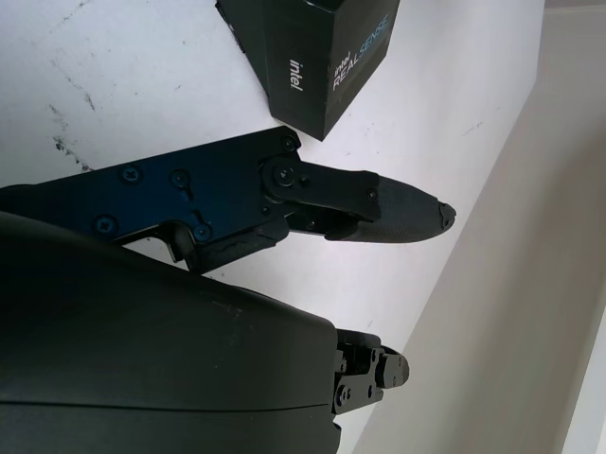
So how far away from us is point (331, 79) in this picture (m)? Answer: 0.197
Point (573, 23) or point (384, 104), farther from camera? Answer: point (573, 23)
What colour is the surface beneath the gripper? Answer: White
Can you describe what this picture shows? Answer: A black robot gripper with jointed fingers reaches over a scuffed white surface, with a dark Intel RealSense box near the top.
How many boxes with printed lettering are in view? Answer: One box
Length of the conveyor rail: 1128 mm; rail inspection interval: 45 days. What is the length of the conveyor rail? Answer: The conveyor rail is 1128 mm long.
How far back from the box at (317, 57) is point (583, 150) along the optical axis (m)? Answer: 0.835
